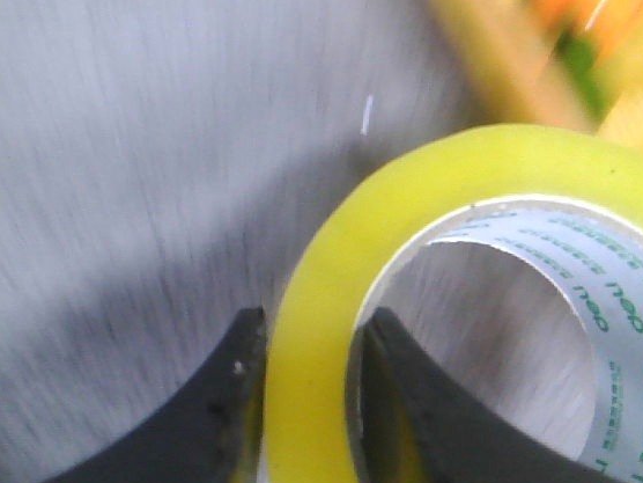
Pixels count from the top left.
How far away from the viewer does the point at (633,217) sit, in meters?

approximately 0.120 m

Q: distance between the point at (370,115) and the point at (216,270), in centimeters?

approximately 9.4 cm

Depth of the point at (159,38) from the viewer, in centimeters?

approximately 23.1 cm

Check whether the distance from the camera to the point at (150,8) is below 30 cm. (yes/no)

yes

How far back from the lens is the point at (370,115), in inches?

approximately 9.7 in

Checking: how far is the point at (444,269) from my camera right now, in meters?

approximately 0.220 m

